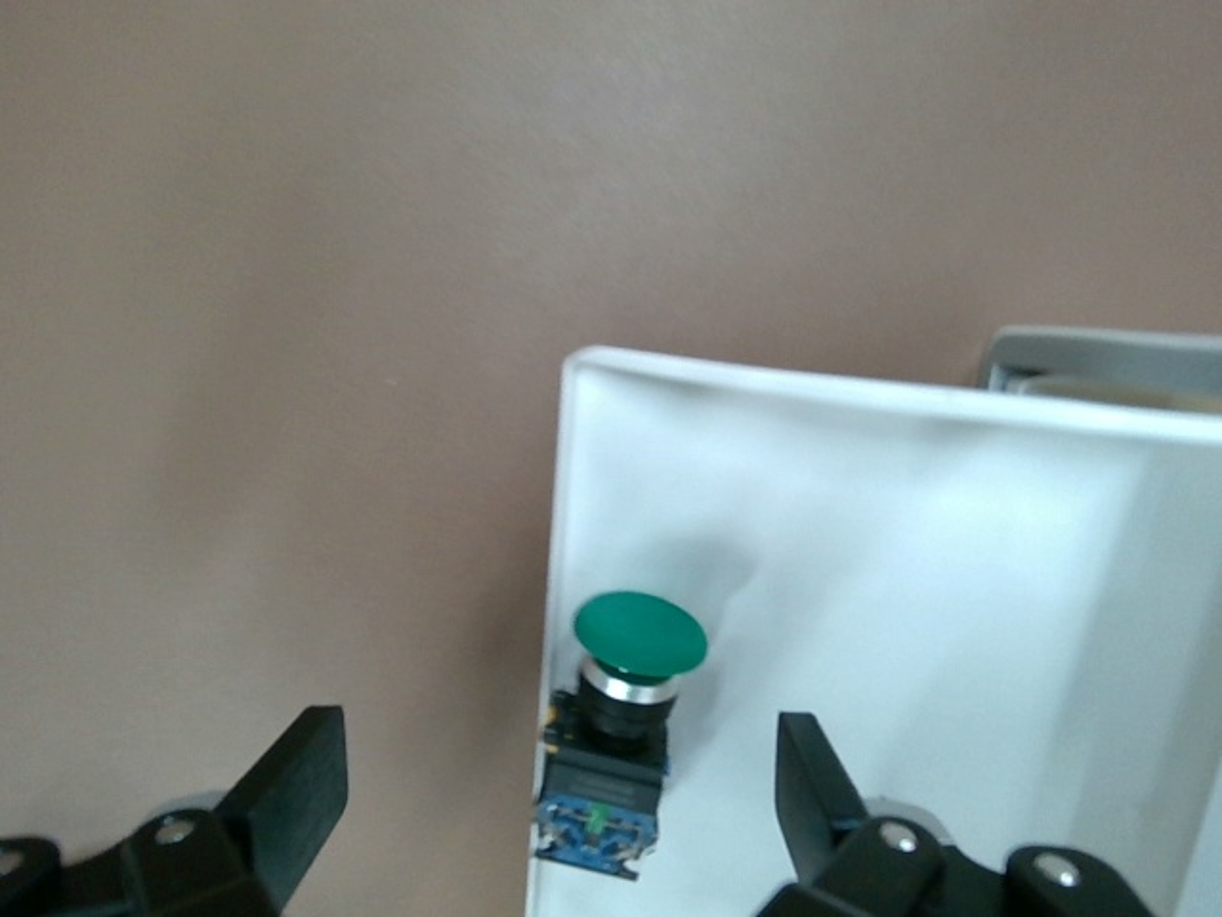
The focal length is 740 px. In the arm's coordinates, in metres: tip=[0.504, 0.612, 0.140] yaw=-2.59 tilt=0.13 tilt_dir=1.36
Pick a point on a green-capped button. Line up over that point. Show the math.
Green-capped button: at (634, 631)
Spot straight below the gripper: (587, 648)
Error right in the picture ≈ 0.012 m
Error up in the picture ≈ 0.002 m
Picture right, in the arm's axes = (cos(yaw), sin(yaw)) = (cos(-2.59), sin(-2.59)) = (-0.852, -0.524)
Picture up, in the arm's axes = (-sin(yaw), cos(yaw)) = (0.524, -0.852)
Move = error right * picture right + error up * picture up = 0.012 * (-0.852, -0.524) + 0.002 * (0.524, -0.852) = (-0.009, -0.008) m
Goal = tip + move = (0.504, 0.612) + (-0.009, -0.008) = (0.495, 0.604) m
Distance to move = sqrt((-0.009)^2 + (-0.008)^2) = 0.012 m
Lined up to begin with (within 0.02 m)? 0.012 < 0.02, so yes
